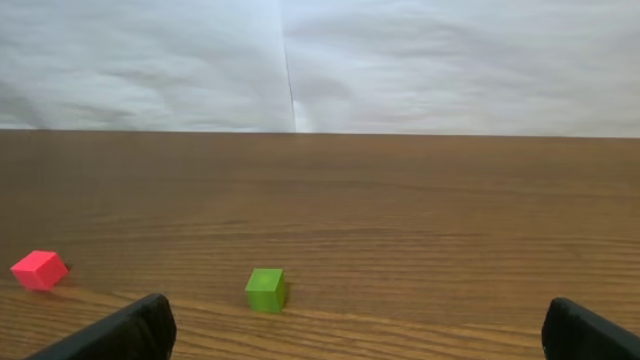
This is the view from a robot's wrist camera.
Sliding the green cube at column 267, row 291 straight sideways in the image until it meets the red cube at column 41, row 270, which direction would it travel: left or right?
[A] right [B] left
Answer: B
If the camera panned left, would the red cube at column 41, row 270's distance from the centre of the view grow?
[A] yes [B] no
Answer: B
